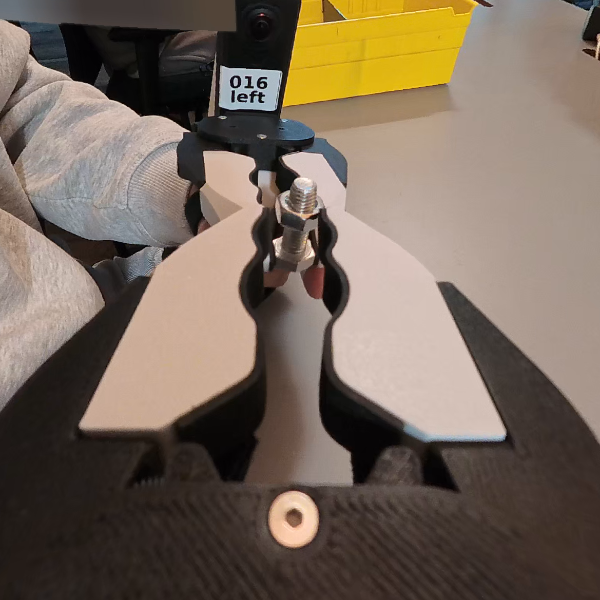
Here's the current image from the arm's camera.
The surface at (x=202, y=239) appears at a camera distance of 108 millimeters.
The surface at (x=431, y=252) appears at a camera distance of 341 millimeters.
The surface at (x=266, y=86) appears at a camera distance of 244 millimeters.
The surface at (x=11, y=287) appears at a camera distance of 256 millimeters.
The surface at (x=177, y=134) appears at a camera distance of 298 millimeters.
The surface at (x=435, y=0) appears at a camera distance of 513 millimeters.
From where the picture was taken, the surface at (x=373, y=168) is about 417 millimeters away.
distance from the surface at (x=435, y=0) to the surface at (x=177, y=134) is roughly 457 millimeters
